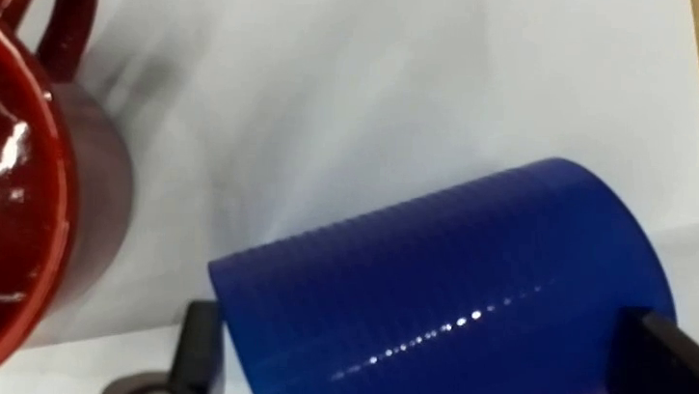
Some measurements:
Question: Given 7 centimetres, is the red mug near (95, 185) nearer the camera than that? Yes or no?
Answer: no

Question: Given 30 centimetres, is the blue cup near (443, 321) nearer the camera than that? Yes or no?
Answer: yes

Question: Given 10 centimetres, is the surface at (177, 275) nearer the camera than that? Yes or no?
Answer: no

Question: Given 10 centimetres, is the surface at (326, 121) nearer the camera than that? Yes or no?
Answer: no

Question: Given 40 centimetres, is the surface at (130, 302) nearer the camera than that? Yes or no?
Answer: yes

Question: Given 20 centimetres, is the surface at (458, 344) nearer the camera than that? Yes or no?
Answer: yes

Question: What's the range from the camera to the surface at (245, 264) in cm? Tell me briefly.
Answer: 15.6 centimetres, roughly.

